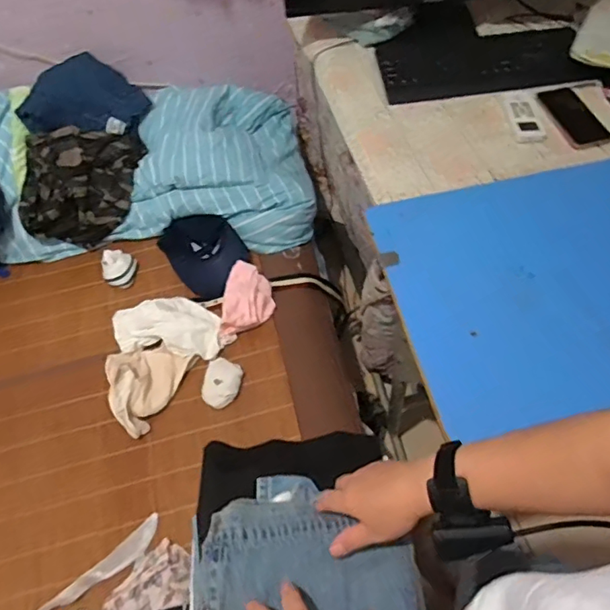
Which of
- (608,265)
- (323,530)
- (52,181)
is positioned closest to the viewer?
(323,530)

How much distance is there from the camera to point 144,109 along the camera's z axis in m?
1.289

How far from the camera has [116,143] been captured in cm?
122.5

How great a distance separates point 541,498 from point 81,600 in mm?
805

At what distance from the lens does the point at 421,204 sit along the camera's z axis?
2.729 feet

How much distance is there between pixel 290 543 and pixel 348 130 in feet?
2.421

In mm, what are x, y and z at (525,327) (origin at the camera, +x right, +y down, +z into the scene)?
(386, 38, 883)

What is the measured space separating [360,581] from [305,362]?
0.578 m

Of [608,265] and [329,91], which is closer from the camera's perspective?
[608,265]

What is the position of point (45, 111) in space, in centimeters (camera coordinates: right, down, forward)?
(-61.2, -45.9, 118.3)

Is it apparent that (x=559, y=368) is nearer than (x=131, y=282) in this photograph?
Yes

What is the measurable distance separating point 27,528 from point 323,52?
3.620ft

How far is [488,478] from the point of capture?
0.434m

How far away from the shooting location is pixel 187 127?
1.216 meters

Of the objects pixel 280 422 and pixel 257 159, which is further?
pixel 257 159

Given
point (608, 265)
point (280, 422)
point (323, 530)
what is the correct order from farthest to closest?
point (280, 422) > point (608, 265) > point (323, 530)

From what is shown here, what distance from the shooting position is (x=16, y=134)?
3.986 feet

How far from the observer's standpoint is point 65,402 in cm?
105.9

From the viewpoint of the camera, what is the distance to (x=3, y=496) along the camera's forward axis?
0.974 metres

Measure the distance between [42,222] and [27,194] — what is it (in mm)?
69

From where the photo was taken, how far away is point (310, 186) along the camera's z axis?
1.269m

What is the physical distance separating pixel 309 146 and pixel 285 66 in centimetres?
25.6

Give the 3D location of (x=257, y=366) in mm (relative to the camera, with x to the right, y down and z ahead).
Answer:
(-98, 124, 1079)
